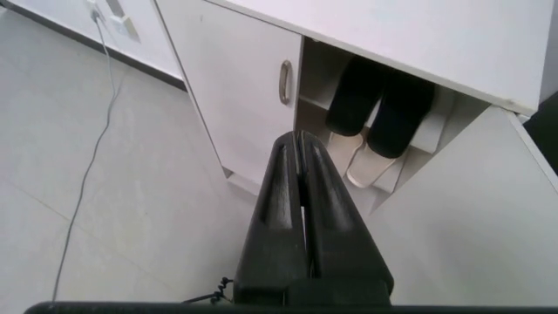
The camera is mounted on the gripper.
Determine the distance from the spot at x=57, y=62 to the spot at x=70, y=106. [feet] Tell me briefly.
Straight line: 1.1 ft.
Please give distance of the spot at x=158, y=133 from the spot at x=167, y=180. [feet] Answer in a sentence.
The distance is about 0.8 ft.
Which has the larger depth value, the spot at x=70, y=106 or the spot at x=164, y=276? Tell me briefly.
Looks like the spot at x=70, y=106.
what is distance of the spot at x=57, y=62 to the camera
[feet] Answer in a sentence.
It's about 5.1 ft away.
